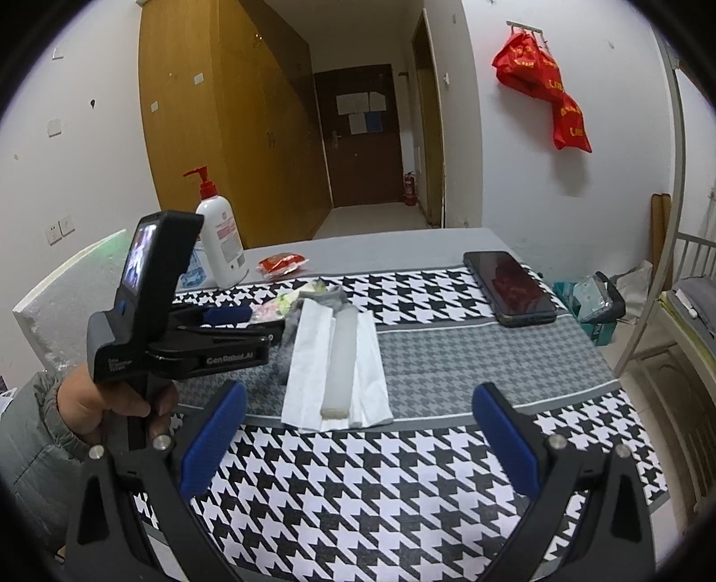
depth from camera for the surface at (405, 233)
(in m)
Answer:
That's 0.501 m.
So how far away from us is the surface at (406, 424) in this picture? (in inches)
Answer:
The camera is 7.3 in from the surface at (406, 424).
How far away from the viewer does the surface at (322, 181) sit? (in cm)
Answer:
Looks like 328.1 cm.
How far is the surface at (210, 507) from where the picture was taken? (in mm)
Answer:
Maybe 133 mm.
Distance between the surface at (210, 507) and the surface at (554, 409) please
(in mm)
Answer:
I get 269 mm.
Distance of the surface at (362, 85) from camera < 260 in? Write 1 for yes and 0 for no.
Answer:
1
